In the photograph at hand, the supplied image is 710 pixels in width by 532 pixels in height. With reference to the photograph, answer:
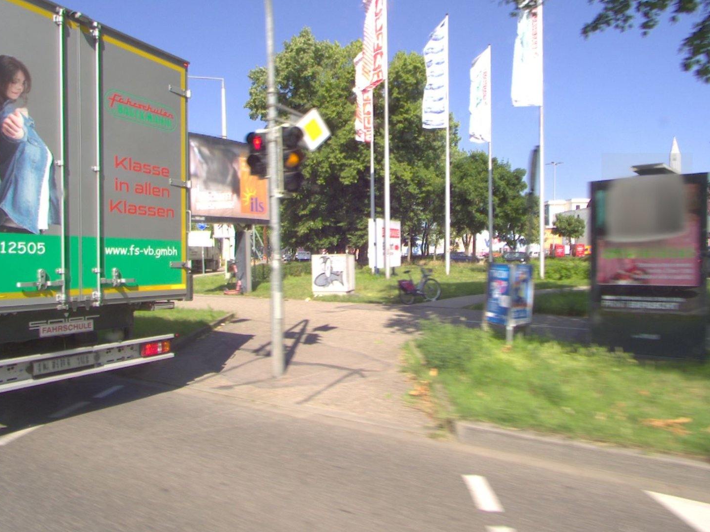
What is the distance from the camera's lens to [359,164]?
40.1 metres

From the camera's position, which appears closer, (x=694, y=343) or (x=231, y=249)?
(x=694, y=343)

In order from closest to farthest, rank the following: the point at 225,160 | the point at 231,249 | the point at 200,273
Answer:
the point at 200,273 → the point at 225,160 → the point at 231,249

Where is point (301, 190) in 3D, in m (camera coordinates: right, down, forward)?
(-0.69, -0.93, 6.20)

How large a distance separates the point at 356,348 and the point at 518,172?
103ft

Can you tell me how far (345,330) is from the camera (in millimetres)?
9366

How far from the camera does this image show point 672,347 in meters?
6.33

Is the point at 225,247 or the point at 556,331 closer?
the point at 556,331

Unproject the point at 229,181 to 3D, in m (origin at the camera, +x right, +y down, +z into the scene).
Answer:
(-4.47, -2.90, 17.15)

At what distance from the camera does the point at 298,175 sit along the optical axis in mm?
6107

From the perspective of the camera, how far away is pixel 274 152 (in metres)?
6.19

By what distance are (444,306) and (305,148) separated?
712cm

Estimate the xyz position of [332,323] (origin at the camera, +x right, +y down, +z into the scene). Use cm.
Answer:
(-49, 117, 1014)

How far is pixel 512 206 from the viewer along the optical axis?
33.9 metres

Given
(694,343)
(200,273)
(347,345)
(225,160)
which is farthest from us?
(225,160)

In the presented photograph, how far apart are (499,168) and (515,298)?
33177mm

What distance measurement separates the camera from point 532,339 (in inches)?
281

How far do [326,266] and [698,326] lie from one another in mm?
10419

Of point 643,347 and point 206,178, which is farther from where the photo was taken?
point 643,347

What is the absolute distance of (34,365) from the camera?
22.1ft

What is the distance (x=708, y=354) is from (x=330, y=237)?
41.0 m

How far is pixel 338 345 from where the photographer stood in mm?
8062

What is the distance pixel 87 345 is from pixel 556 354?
6.15 meters
